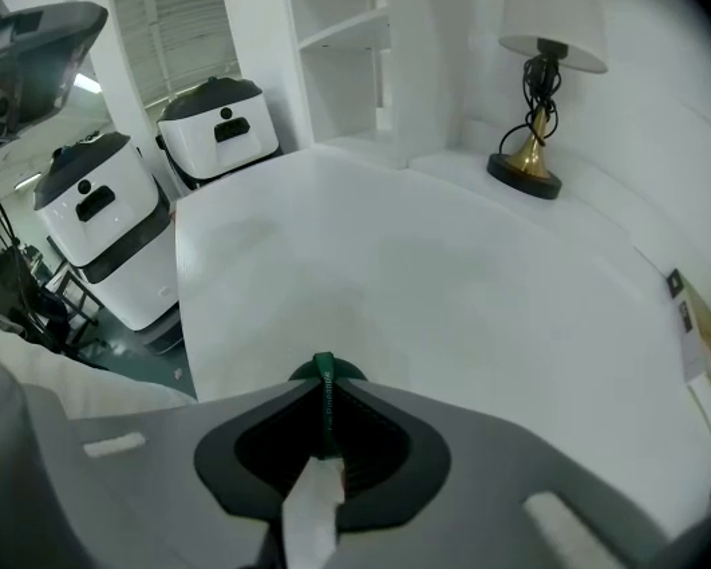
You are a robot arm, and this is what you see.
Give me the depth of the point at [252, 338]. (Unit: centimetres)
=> In this image, the depth of the point at [252, 338] is roughly 13.2 cm.
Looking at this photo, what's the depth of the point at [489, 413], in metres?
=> The camera sees the point at [489, 413] at a depth of 0.099 m.
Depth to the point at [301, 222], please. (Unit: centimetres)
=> From the lens, the point at [301, 222] is about 22.3 cm away.
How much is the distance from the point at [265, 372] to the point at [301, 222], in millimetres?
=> The straight-line distance between the point at [265, 372] and the point at [301, 222] is 167 mm.
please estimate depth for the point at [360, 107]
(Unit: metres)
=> Measured from the camera, the point at [360, 107] is 0.451 m away.
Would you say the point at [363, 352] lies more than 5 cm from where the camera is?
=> Yes.
